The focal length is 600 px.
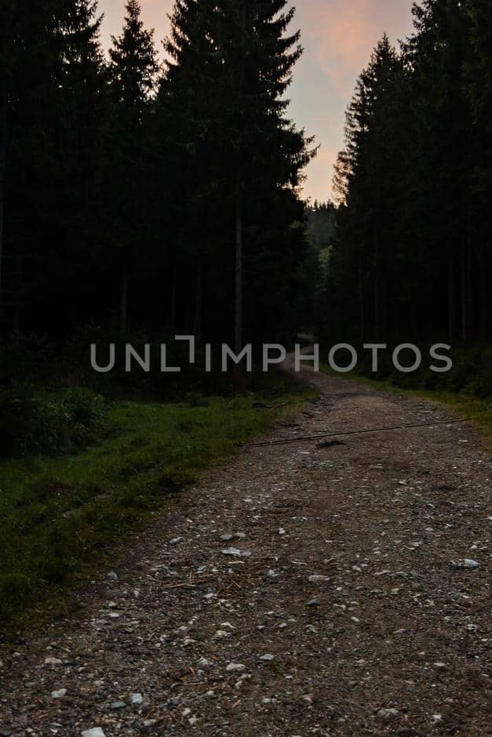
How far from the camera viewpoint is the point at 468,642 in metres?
4.59

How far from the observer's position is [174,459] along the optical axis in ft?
34.4

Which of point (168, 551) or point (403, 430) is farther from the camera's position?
point (403, 430)

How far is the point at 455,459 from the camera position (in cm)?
1035

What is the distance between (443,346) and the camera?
27.1m

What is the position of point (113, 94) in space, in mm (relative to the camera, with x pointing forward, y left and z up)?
(29490, 6547, 13622)

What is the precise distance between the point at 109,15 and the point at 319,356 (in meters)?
34.1

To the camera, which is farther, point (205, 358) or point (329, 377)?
point (329, 377)

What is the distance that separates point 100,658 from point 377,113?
38868 mm

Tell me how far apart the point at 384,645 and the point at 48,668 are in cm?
255

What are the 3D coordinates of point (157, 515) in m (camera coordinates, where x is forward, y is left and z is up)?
(8.05, 1.17, -1.95)

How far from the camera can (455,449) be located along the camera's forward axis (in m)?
11.1

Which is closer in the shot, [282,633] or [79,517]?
[282,633]

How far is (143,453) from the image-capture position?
10507 millimetres

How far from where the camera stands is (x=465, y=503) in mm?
7901

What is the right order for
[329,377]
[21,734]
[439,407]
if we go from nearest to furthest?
[21,734], [439,407], [329,377]

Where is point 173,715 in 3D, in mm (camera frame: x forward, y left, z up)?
(3973, 466, -2263)

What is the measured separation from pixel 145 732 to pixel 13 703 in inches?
38.9

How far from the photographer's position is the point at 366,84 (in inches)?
1702

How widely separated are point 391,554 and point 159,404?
1327cm

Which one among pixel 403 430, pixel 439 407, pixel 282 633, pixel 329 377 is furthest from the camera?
pixel 329 377

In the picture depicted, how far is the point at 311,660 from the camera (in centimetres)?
451

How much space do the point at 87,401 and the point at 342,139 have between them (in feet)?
138
